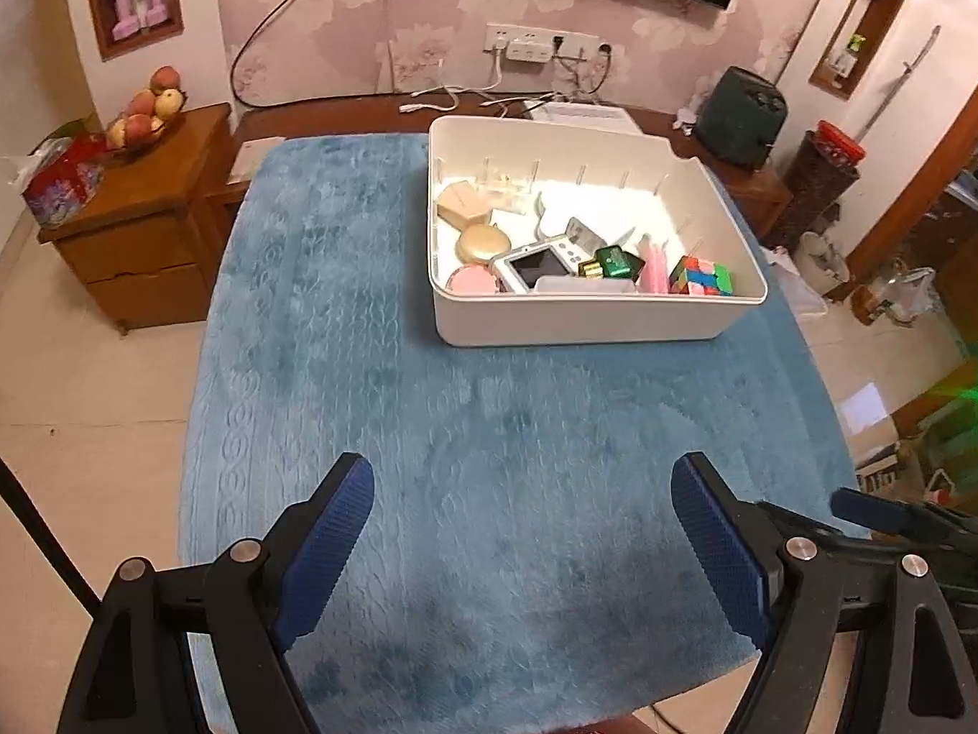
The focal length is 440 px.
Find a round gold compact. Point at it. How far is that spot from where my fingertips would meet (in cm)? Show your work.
Where the fingertips would meet: at (517, 456), depth ~ 13.1 cm
Round gold compact: at (482, 241), depth ~ 41.4 cm
Ahead = object depth - fingertip depth = 41.4 - 13.1 = 28.3 cm
Right of the fingertips ~ -3.4 cm
Down from the fingertips ~ -13.0 cm
Total distance = sqrt(ahead**2 + right**2 + down**2) = sqrt(28.3**2 + (-3.4)**2 + (-13.0)**2) = 31.3 cm
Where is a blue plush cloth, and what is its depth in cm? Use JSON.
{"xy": [522, 584], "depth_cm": 27.8}
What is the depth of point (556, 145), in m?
0.46
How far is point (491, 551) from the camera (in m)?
0.29
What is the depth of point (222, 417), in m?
0.29
